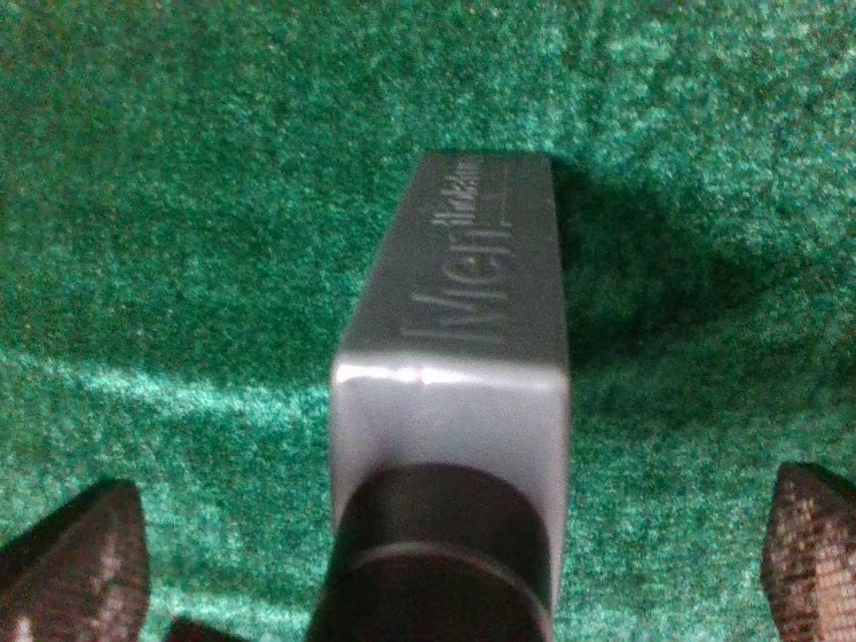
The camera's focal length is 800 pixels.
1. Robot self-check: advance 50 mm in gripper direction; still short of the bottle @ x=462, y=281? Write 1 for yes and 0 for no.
0
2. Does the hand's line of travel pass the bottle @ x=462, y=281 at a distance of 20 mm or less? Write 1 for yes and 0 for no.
0
